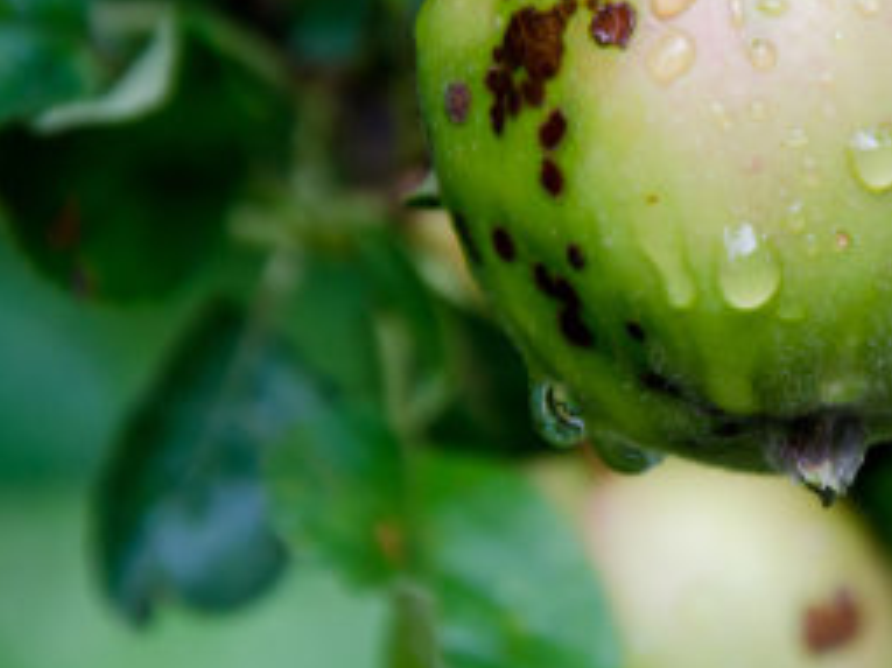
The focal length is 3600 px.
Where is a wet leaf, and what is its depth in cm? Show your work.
Location: (201, 473)
Edge pixels: (145, 620), (250, 320)
Apparent size = sqrt((250 - 145)**2 + (620 - 320)**2) = 318 px
Real size ~ 3.8 cm
Distance = focal length * real size / apparent size = 3600 * 3.8 / 318 = 43.0 cm
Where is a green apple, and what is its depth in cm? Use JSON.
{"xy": [746, 141], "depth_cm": 29.1}
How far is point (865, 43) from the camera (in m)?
0.29
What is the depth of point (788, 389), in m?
0.30
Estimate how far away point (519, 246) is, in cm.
29.8
